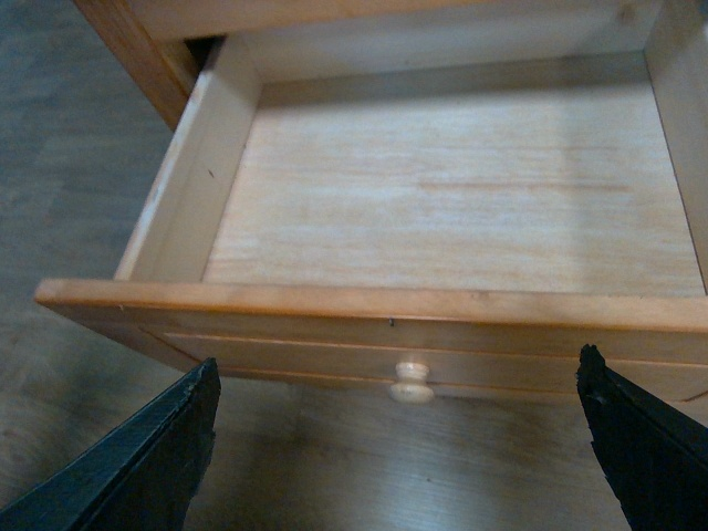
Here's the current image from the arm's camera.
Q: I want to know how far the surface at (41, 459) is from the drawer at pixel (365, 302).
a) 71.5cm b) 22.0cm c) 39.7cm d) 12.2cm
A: a)
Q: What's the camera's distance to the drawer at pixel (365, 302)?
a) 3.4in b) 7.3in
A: b)
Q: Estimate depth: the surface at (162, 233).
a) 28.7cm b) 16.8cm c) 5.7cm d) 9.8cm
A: a)
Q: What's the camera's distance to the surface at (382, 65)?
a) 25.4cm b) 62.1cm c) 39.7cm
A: c)
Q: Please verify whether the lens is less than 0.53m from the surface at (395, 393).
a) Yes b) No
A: a)
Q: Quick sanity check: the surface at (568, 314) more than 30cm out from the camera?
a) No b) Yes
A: a)
